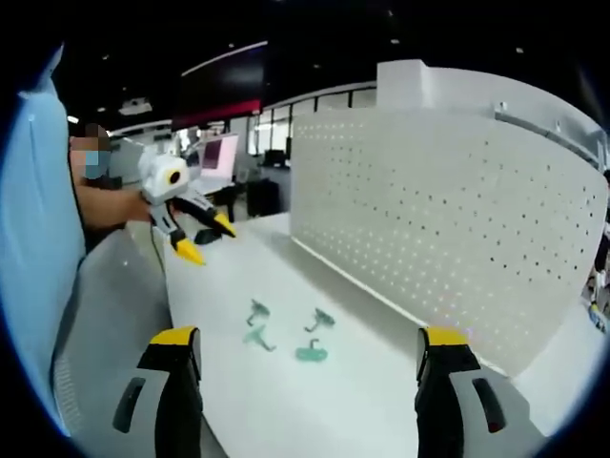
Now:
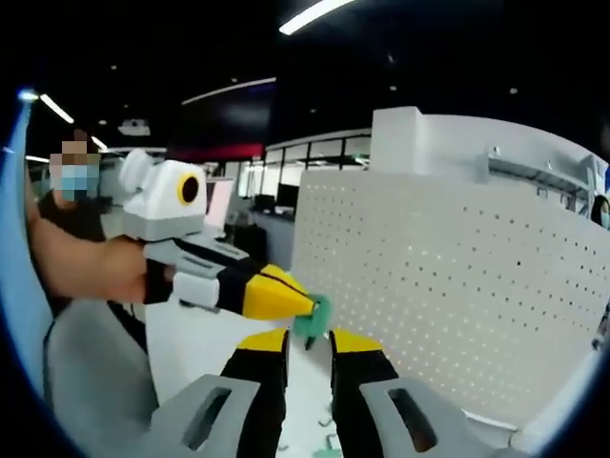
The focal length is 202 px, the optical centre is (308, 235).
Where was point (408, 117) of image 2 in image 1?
[413, 69]
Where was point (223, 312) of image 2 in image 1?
[232, 244]
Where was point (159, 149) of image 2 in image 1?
[163, 121]
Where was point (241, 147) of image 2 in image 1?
[241, 104]
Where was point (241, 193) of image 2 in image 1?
[251, 151]
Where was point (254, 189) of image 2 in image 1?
[264, 146]
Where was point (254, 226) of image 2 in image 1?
[266, 180]
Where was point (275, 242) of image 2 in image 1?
[285, 192]
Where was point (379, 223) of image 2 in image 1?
[355, 149]
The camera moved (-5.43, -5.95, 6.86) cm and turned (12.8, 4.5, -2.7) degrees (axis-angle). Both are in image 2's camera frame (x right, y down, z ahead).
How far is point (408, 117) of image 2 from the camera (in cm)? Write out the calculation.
Same point in image 1: (413, 69)
Lens distortion: too large to triangulate
Estimated depth: about 215.8 cm
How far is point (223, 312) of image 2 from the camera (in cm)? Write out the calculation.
Same point in image 1: (232, 244)
Lens distortion: too large to triangulate
Estimated depth: about 46.5 cm
